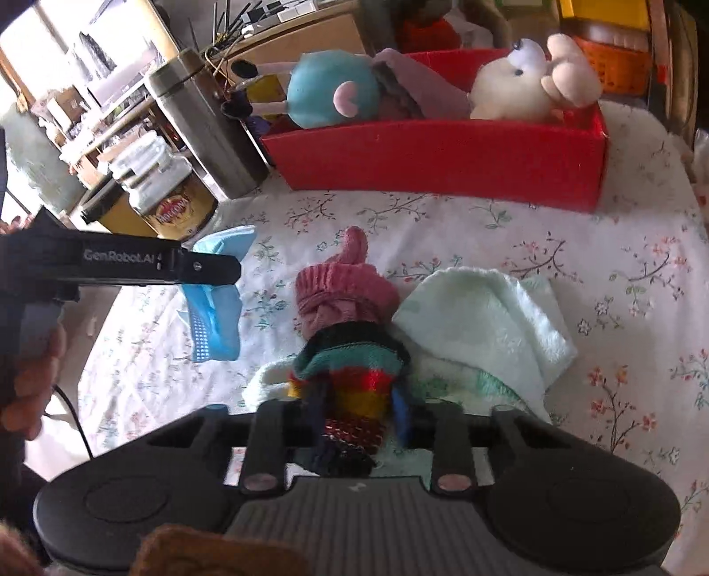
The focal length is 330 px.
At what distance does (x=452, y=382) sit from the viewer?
0.158 metres

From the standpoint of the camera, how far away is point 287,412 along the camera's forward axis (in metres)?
0.087

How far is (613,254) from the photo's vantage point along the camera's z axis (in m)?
0.170

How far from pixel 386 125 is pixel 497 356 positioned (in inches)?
6.69

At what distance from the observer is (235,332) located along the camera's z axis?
19.7cm

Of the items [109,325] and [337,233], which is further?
[109,325]

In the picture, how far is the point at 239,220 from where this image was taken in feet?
1.061

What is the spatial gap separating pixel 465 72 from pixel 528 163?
191 millimetres

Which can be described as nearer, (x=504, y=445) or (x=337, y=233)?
(x=504, y=445)

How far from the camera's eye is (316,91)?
0.665ft

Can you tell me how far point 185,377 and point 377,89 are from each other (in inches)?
10.89

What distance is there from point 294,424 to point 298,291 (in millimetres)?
108

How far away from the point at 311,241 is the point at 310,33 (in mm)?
602

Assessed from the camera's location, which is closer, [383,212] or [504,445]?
[504,445]

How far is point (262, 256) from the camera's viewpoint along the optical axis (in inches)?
11.05

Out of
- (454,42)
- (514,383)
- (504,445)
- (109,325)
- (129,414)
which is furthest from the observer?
(454,42)

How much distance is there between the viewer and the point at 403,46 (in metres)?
0.521

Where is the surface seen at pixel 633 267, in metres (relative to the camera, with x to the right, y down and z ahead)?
(0.182, -0.026, 0.159)

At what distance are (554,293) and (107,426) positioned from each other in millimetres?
398

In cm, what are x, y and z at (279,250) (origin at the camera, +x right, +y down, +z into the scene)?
(-6.7, -5.0, 27.7)

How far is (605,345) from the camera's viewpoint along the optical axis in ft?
0.485

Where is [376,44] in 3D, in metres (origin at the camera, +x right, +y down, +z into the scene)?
(0.042, -0.566, 0.543)

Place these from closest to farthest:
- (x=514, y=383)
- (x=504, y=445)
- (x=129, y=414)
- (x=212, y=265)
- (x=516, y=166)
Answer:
(x=504, y=445) → (x=514, y=383) → (x=212, y=265) → (x=516, y=166) → (x=129, y=414)
